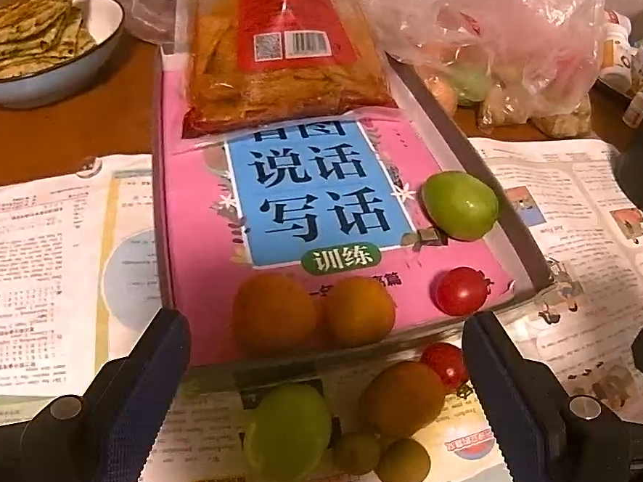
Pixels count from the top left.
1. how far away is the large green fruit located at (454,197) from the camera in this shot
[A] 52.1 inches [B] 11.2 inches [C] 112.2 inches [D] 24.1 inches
B
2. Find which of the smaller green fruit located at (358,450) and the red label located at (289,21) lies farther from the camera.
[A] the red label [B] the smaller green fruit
A
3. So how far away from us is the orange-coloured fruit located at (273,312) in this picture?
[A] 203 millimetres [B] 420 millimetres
A
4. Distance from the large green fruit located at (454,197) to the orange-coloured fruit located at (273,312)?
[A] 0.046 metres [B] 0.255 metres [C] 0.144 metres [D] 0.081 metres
C
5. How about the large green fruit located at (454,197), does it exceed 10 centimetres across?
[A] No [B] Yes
A
